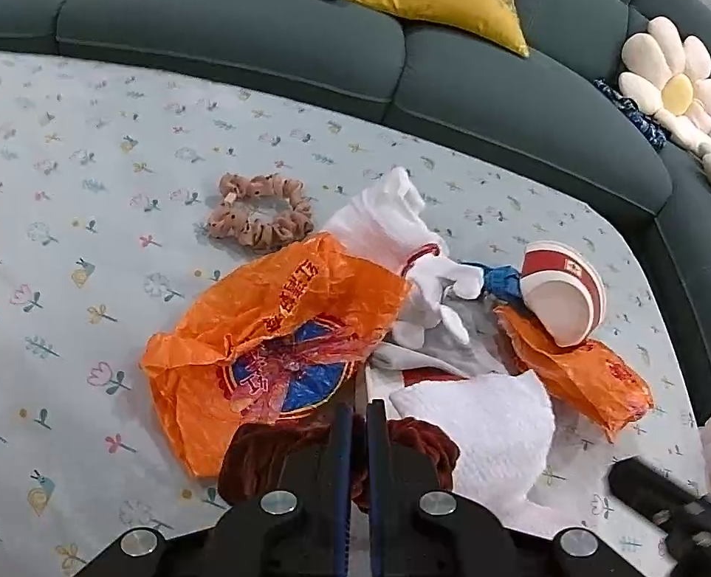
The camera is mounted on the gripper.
1. The spot at pixel (202,384) vs the sofa located at (283,16), which is nearer the lens?
the spot at pixel (202,384)
2. How far off is the spot at pixel (306,516) from the sofa located at (283,16)?
857 millimetres
3. Estimate how far from the lens the spot at pixel (633,483) is.
153 millimetres
4. which is nearer, the spot at pixel (200,355) or the spot at pixel (258,165)
the spot at pixel (200,355)
5. Estimate depth: the spot at pixel (87,374).
211 millimetres
6. distance from camera to the spot at pixel (633,90)?
1104 millimetres
7. Depth reading at the spot at pixel (306,516)?
74 millimetres
8. Quick check: how far is the spot at pixel (87,374) from the spot at pixel (200,355)?
68 millimetres
